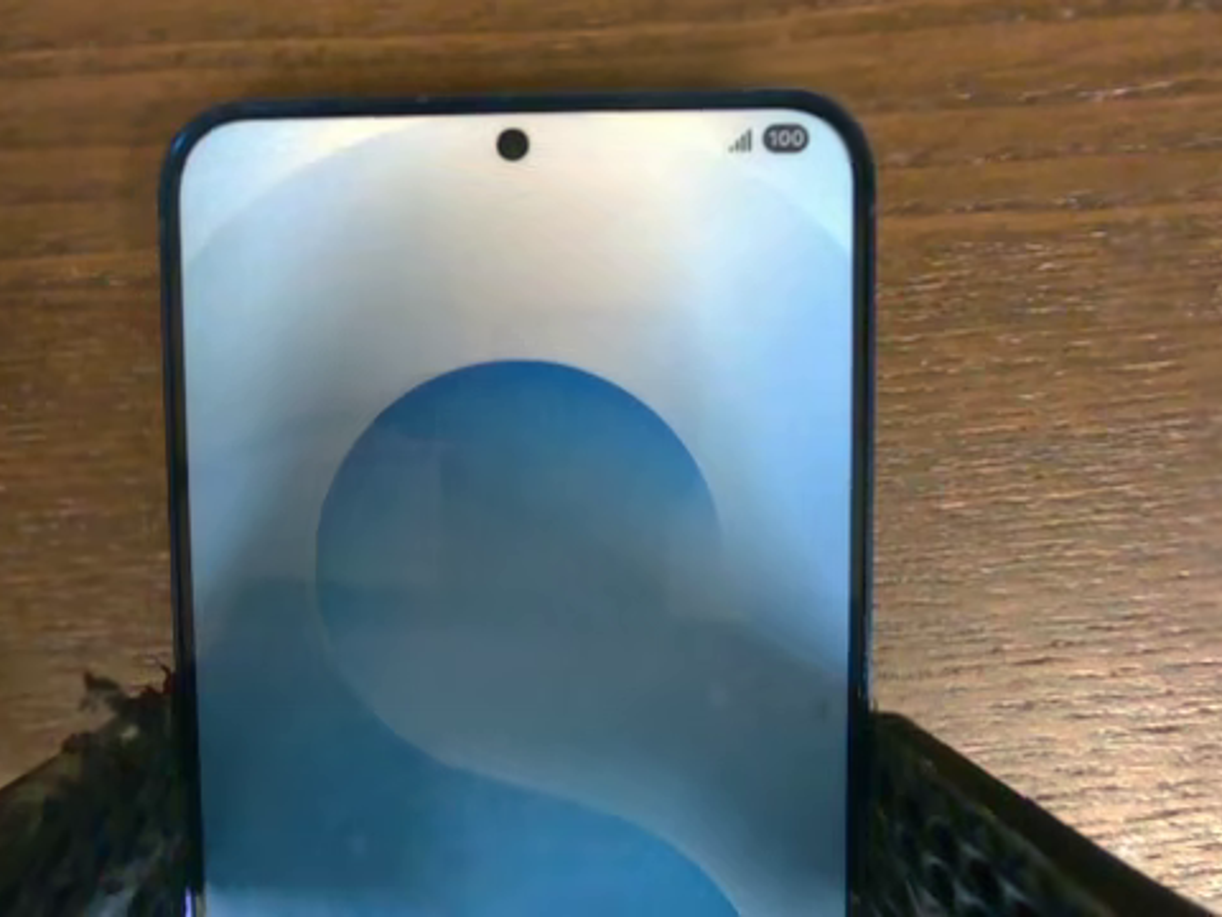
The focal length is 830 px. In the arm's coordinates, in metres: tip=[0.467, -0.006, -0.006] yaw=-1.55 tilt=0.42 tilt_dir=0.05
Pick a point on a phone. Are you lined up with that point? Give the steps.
Phone: at (518, 296)
Spot straight below the gripper: (530, 753)
Error right in the picture ≈ -0.002 m
Error up in the picture ≈ 0.051 m
Picture right, in the arm's axes = (cos(yaw), sin(yaw)) = (cos(-1.55), sin(-1.55)) = (0.021, -1.000)
Picture up, in the arm's axes = (-sin(yaw), cos(yaw)) = (1.000, 0.021)
Move = error right × picture right + error up × picture up = -0.002 × (0.021, -1.000) + 0.051 × (1.000, 0.021) = (0.051, 0.003) m
Target = tip + move = (0.467, -0.006) + (0.051, 0.003) = (0.518, -0.003) m
Length of the move = √(0.051² + 0.003²) = 0.051 m
Lined up (within 0.02 m)? 0.051 ≥ 0.02, so no
